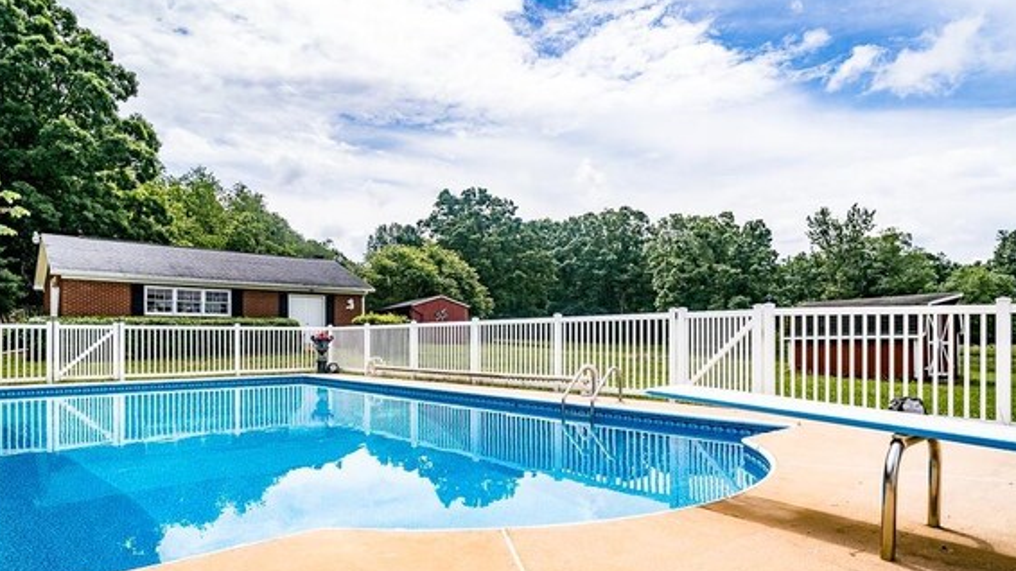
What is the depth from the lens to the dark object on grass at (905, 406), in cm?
430.9
